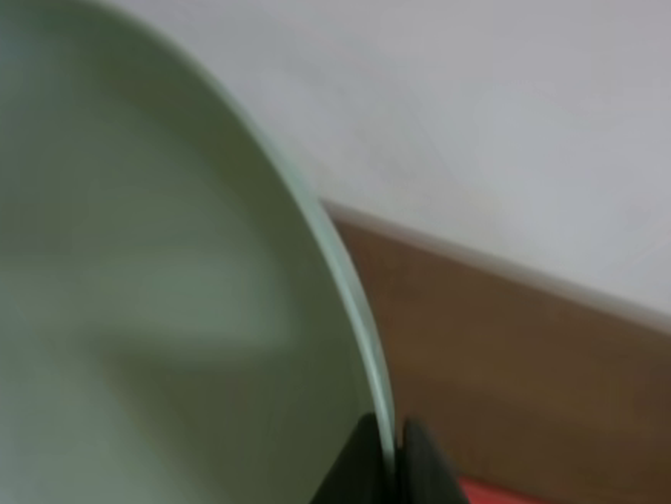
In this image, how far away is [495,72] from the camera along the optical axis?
0.350 m

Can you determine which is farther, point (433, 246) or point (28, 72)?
point (433, 246)

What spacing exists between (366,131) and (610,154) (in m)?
0.195

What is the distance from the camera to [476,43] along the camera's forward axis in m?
0.340

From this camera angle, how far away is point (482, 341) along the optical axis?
0.387m

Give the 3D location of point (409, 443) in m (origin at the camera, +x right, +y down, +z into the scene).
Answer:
(0.012, 0.030, 0.078)

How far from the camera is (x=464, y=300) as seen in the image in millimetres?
413

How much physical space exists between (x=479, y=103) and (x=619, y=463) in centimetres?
28.5

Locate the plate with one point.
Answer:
(103, 289)

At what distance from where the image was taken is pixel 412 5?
333 millimetres

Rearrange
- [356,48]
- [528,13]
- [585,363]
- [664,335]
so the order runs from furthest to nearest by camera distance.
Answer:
[664,335]
[585,363]
[356,48]
[528,13]

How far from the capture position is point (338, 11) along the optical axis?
0.348 meters

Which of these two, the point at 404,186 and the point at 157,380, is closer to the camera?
the point at 157,380

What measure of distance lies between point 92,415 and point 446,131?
1.069 ft

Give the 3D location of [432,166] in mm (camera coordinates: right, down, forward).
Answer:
(82, -72, 414)

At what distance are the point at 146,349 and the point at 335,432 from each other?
5.1cm

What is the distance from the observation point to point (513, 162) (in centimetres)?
39.5

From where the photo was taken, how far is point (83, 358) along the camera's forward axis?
134 mm
